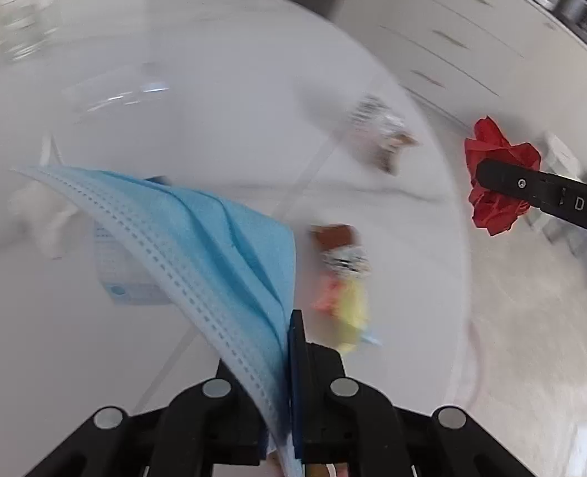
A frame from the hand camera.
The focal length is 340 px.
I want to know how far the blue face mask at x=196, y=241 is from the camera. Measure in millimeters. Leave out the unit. 87
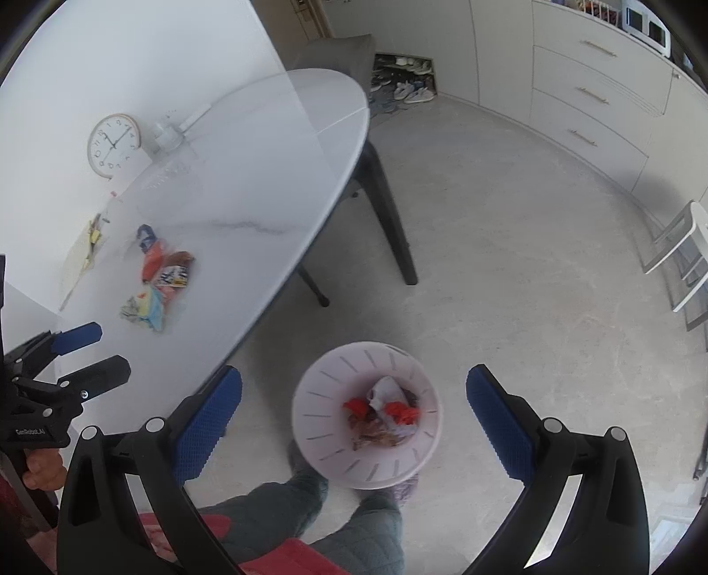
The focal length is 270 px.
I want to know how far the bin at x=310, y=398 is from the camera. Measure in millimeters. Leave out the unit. 482
